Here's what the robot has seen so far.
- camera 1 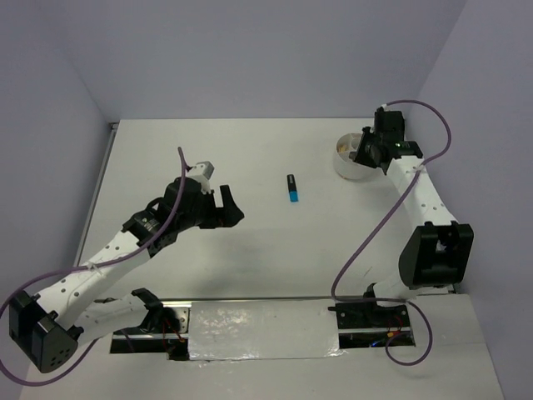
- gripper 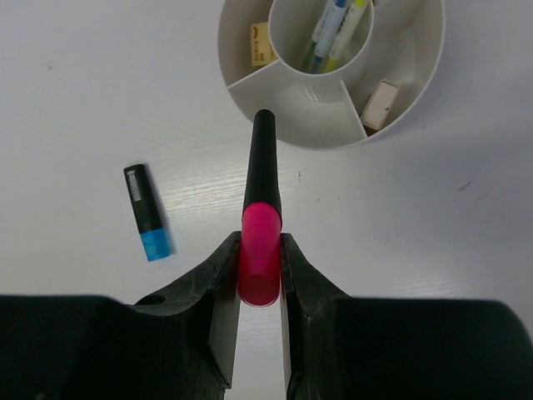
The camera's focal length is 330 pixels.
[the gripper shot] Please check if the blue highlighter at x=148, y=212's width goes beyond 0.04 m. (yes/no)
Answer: No
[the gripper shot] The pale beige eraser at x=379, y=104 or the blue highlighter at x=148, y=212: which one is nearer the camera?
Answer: The pale beige eraser
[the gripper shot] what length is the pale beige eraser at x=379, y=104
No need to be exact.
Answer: 0.03 m
